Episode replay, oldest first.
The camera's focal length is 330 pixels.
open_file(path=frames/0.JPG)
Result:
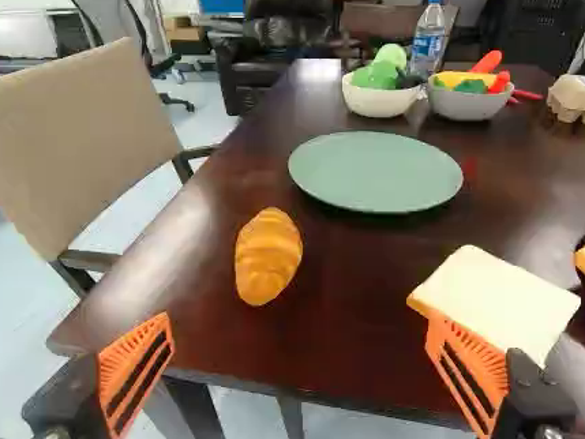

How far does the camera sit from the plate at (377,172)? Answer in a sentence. The range from the camera to the plate at (377,172) is 500 mm.
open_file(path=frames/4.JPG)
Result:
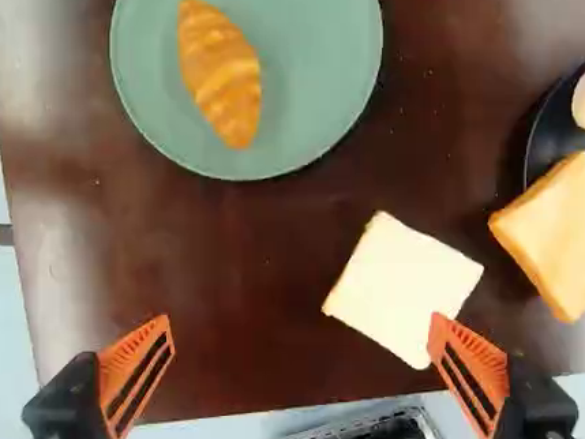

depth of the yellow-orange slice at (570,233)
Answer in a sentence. The distance between the lens and the yellow-orange slice at (570,233) is 271 mm.
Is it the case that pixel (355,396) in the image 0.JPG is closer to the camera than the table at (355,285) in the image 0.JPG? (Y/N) Y.
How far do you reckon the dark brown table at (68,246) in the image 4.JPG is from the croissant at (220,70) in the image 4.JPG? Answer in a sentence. The dark brown table at (68,246) in the image 4.JPG and the croissant at (220,70) in the image 4.JPG are 232 mm apart.
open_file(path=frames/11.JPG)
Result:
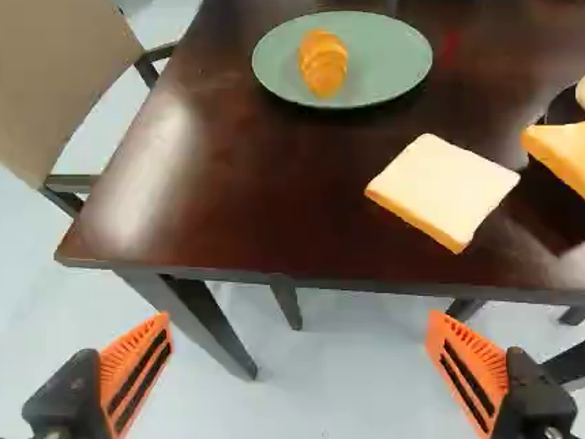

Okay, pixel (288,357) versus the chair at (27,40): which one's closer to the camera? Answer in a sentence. When pixel (288,357) and the chair at (27,40) are compared by distance to the camera, the closer is the chair at (27,40).
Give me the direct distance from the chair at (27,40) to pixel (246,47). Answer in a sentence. Measured point to point, the chair at (27,40) and pixel (246,47) are 385 mm apart.
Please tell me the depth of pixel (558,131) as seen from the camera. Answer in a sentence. From where the picture was taken, pixel (558,131) is about 328 mm away.
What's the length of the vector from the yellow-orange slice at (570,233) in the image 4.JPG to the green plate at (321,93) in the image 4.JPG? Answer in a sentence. The vector from the yellow-orange slice at (570,233) in the image 4.JPG to the green plate at (321,93) in the image 4.JPG has a length of 252 mm.
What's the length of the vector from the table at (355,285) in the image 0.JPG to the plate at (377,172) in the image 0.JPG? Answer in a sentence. The actual distance between the table at (355,285) in the image 0.JPG and the plate at (377,172) in the image 0.JPG is close to 237 mm.
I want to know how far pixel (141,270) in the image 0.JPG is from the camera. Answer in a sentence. From where the picture was taken, pixel (141,270) in the image 0.JPG is about 339 mm away.
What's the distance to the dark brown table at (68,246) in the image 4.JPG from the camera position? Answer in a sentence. The depth of the dark brown table at (68,246) in the image 4.JPG is 334 mm.
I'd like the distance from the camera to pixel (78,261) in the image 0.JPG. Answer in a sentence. Judging by eye, pixel (78,261) in the image 0.JPG is 599 mm from the camera.
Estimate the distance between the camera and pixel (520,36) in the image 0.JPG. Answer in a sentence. Judging by eye, pixel (520,36) in the image 0.JPG is 2765 mm from the camera.
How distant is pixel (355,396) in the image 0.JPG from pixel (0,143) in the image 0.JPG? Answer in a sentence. As the crow flies, pixel (0,143) in the image 0.JPG to pixel (355,396) in the image 0.JPG is 609 mm.
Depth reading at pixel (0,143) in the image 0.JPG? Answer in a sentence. Judging by eye, pixel (0,143) in the image 0.JPG is 502 mm from the camera.
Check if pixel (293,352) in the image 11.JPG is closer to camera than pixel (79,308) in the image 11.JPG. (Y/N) Y.
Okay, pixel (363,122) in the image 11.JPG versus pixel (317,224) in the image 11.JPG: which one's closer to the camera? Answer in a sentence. Looking at pixel (363,122) in the image 11.JPG and pixel (317,224) in the image 11.JPG, what sits nearer the lens is pixel (317,224) in the image 11.JPG.
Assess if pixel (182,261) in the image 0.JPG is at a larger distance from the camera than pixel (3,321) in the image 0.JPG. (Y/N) N.
